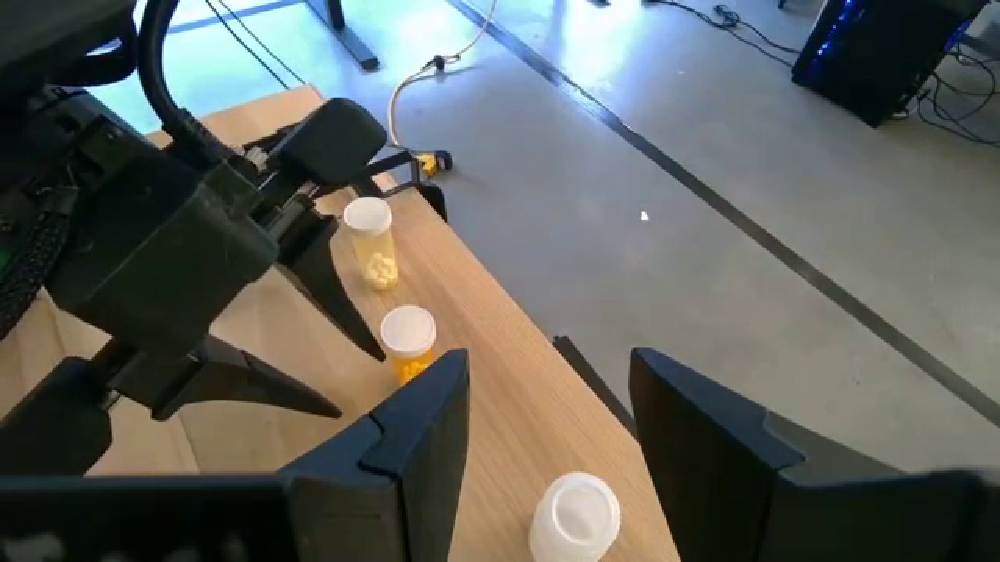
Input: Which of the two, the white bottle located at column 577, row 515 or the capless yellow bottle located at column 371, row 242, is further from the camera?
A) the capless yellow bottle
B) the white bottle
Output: A
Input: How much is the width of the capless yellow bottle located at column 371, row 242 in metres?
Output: 0.023 m.
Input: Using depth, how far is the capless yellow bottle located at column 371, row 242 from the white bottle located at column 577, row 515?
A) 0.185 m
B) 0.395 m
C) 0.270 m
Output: A
